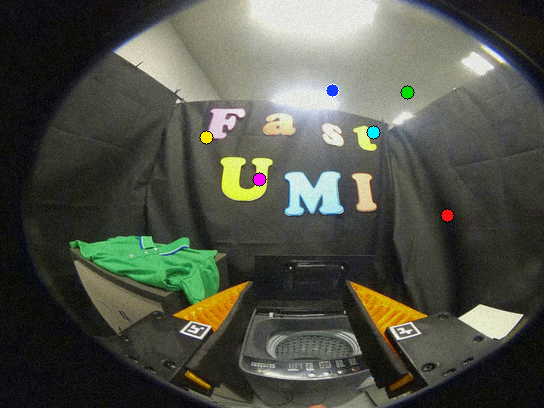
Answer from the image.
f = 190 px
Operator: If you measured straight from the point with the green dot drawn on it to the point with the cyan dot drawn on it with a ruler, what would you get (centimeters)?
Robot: Approx. 188.5 centimeters.
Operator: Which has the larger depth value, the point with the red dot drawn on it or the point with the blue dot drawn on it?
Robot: The point with the blue dot drawn on it.
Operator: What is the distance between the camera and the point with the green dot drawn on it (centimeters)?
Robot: Approx. 180.4 centimeters.
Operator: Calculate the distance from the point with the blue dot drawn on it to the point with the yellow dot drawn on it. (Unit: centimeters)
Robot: Approx. 237.9 centimeters.
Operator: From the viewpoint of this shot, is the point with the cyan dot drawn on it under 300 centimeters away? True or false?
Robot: True.
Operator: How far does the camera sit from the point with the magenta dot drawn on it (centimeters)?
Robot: Approx. 117.1 centimeters.
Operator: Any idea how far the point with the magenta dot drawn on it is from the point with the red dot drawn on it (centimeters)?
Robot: Approx. 117.6 centimeters.
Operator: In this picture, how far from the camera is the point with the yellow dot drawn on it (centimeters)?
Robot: Approx. 117.3 centimeters.
